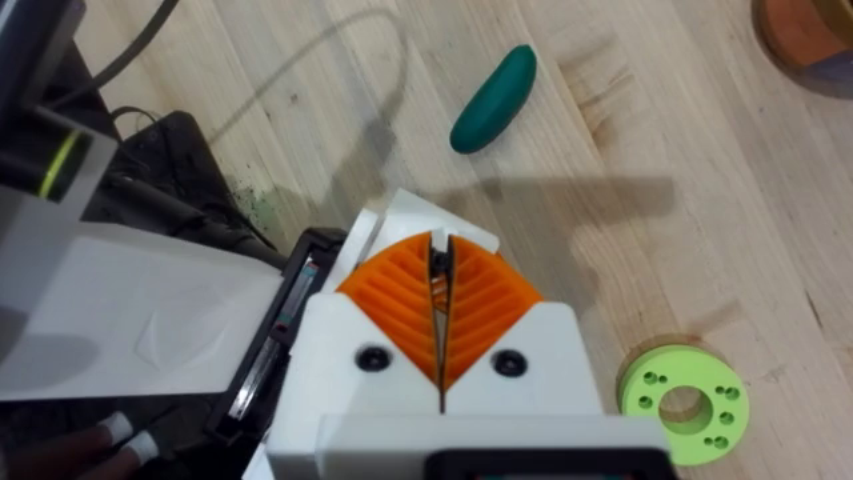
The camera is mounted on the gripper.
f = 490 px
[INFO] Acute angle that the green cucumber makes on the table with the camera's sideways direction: 51 deg
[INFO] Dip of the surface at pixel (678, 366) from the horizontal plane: 2 deg
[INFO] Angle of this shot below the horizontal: 79 deg
